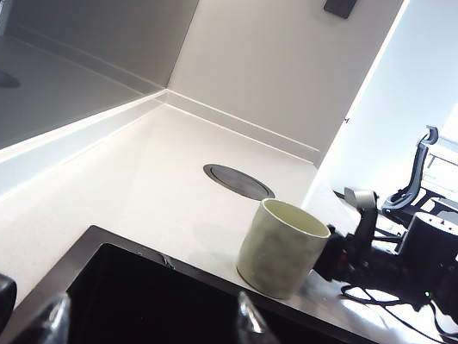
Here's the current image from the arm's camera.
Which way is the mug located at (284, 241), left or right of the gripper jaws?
right

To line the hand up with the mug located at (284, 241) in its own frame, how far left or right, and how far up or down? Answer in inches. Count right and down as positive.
[4.5, 8.8]

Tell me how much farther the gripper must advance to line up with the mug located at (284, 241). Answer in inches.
10.9

